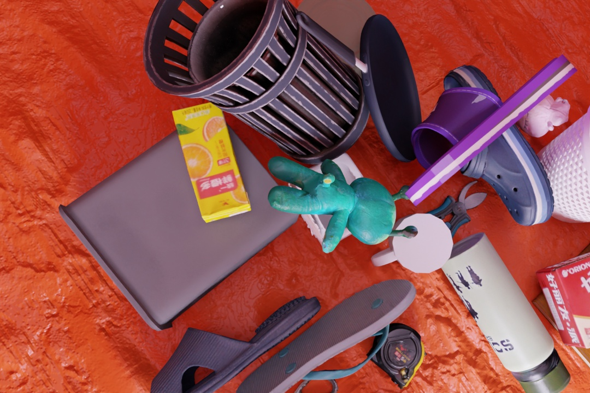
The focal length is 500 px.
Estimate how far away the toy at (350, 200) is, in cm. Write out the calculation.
Edge pixels: (270, 191), (407, 198)
Real size ≈ 15.9 cm
Size in pixels = √((407 − 270)² + (198 − 191)²) = 137 px
Distance = focal length × real size / size in pixels = 500 × 15.9 / 137 = 58.0 cm
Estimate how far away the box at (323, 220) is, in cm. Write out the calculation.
Edge pixels: (317, 164), (347, 237)
Real size ≈ 10.3 cm
Size in pixels = √((347 − 317)² + (237 − 164)²) = 79 px
Distance = focal length × real size / size in pixels = 500 × 10.3 / 79 = 65.2 cm
